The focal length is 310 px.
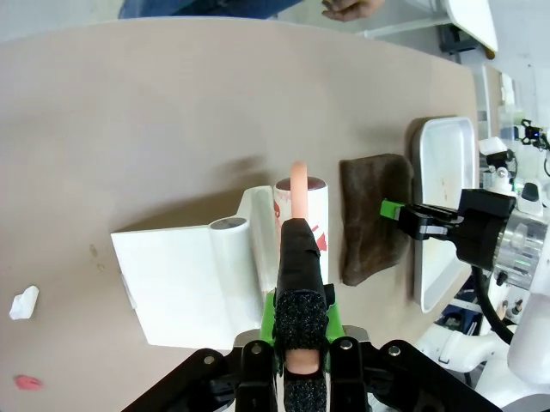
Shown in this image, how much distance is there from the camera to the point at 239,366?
0.335 ft

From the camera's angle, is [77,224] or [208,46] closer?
[77,224]

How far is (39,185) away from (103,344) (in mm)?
138

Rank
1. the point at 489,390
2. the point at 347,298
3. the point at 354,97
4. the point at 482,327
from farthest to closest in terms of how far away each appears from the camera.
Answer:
the point at 482,327
the point at 489,390
the point at 347,298
the point at 354,97

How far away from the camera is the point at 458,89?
0.592m

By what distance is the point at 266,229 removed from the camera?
230 millimetres

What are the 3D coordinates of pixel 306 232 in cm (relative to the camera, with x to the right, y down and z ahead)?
(1.8, 1.2, 17.5)

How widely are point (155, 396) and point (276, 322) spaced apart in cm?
5.7

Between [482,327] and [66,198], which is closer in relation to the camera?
[66,198]

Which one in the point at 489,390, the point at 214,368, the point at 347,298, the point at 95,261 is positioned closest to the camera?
the point at 214,368

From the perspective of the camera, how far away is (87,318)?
207mm

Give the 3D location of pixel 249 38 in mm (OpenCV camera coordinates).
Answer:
(-24, -162, 263)

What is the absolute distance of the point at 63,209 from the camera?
0.190 meters

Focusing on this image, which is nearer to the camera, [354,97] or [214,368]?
[214,368]

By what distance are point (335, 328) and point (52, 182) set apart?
20.5 cm

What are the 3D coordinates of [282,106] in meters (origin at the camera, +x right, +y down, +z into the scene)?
(0.007, -0.103, 0.298)

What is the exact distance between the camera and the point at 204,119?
25.0cm

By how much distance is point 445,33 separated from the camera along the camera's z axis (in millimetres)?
2509

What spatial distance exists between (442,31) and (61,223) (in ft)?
11.639

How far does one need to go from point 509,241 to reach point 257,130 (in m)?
0.286

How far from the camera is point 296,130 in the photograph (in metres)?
0.313

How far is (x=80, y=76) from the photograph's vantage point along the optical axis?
182 mm

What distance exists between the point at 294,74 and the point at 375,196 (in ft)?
0.625
